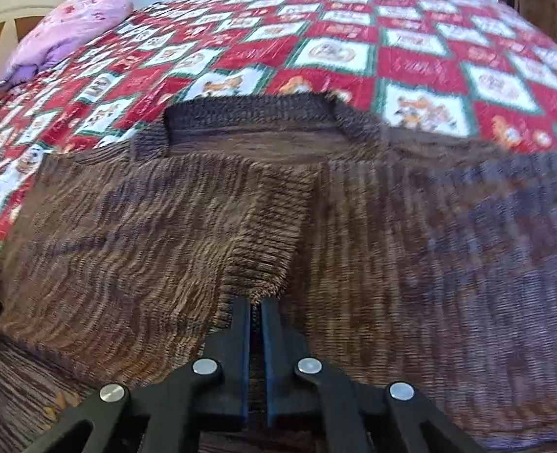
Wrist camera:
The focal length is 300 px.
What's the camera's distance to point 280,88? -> 24.4 centimeters
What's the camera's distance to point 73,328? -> 12.9 centimeters
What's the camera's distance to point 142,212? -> 16.8 centimeters
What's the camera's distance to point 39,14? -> 80.9 centimeters
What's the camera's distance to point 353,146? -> 18.9 centimeters
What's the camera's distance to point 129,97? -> 33.4 centimeters
